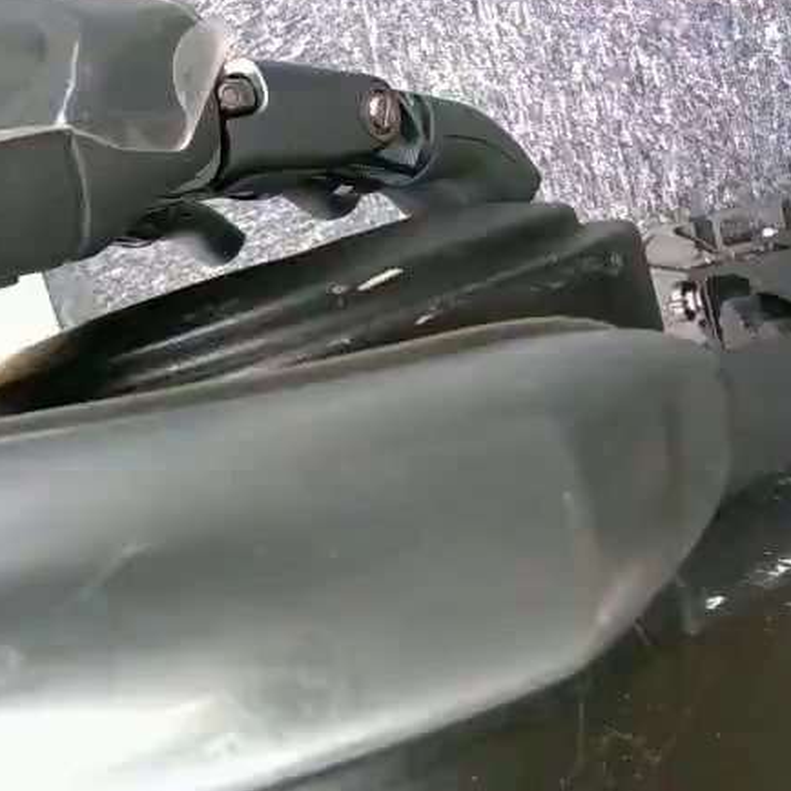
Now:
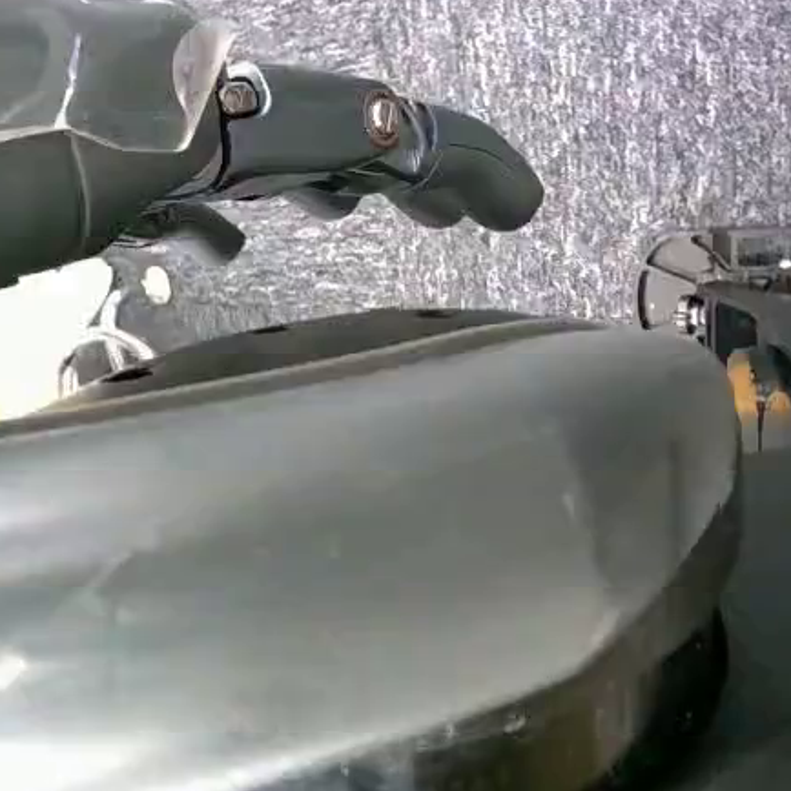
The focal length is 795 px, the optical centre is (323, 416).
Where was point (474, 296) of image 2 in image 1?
hidden
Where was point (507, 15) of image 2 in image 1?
[457, 62]
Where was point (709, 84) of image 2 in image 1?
[659, 85]
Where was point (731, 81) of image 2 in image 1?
[679, 77]
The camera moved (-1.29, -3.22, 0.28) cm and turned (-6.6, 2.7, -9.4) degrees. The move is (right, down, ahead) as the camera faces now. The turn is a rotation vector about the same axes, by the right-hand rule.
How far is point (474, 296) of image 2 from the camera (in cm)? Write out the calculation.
In image 1: hidden, so can't triangulate
Depth by eye ≈ 74.1 cm
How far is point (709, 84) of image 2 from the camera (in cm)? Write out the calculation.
In image 1: (659, 85)
Lens distortion: small
With the camera's turn undone = (659, 85) rotated by (6.6, -2.7, 9.4) degrees = (690, 40)
Parallax in y = 40 - 84 = -44 px
Pixels from centre = 40 - 416 = -376 px
Depth = (focal length × move down - pixels from centre × move ahead) / parallax = (795 × (-3.22) - (-376) × 0.28) / (-44) = (-2559.9 - (-105.28)) / (-44) = -2454.62 / (-44) = 55.8 cm
